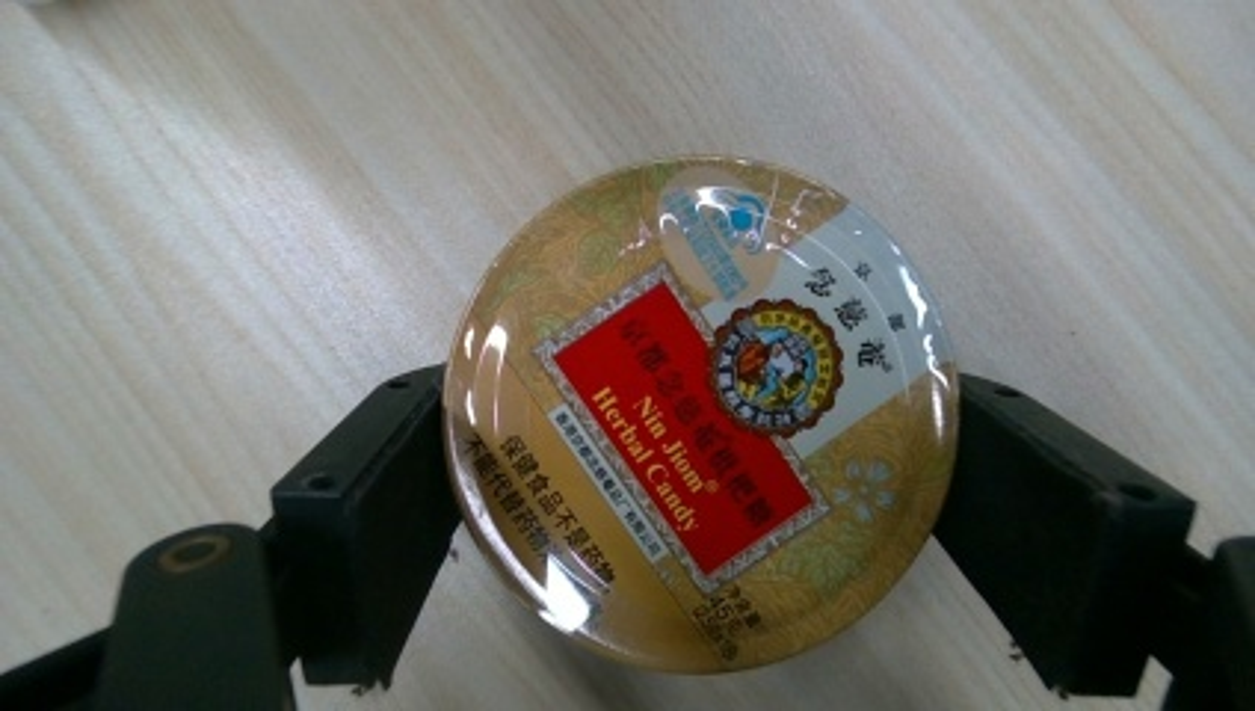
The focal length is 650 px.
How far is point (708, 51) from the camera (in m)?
0.111
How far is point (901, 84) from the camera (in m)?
0.112
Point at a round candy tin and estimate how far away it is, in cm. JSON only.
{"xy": [702, 377], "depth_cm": 8.2}
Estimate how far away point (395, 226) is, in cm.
11.1
